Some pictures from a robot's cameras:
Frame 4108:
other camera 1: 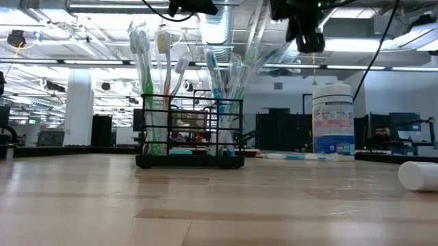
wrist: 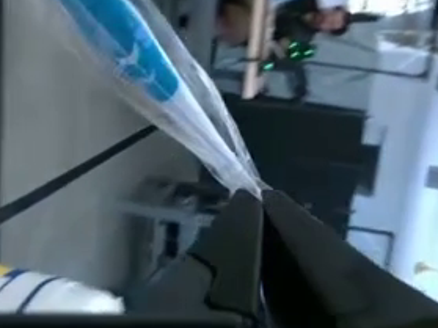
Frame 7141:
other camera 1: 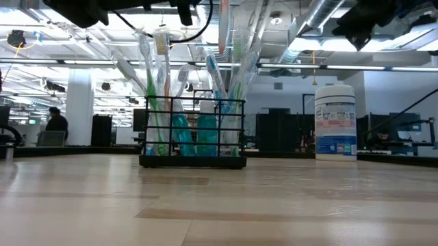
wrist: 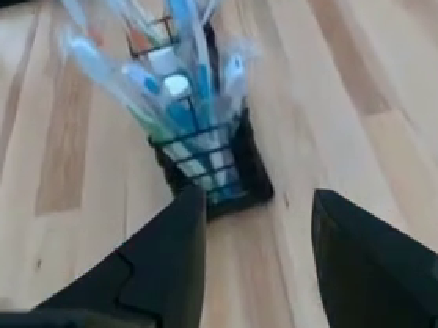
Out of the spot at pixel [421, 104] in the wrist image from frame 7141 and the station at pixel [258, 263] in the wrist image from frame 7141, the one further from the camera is the spot at pixel [421, 104] in the wrist image from frame 7141.
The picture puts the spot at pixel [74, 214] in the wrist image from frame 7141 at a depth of 0.46 meters.
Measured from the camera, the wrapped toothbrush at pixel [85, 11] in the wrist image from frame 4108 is 0.09 meters away.
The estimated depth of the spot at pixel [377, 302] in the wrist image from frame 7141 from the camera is 0.07 meters.
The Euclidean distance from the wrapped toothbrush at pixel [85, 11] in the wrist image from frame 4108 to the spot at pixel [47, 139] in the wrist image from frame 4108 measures 2.50 meters.
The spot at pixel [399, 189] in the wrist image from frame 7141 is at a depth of 0.41 meters.
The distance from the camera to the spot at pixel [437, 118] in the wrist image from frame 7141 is 0.44 meters.
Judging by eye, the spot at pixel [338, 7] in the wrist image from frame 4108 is 3.37 meters from the camera.
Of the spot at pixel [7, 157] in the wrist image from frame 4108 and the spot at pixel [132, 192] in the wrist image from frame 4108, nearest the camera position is the spot at pixel [7, 157] in the wrist image from frame 4108.
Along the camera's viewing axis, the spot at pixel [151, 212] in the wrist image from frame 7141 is 0.45 meters out.
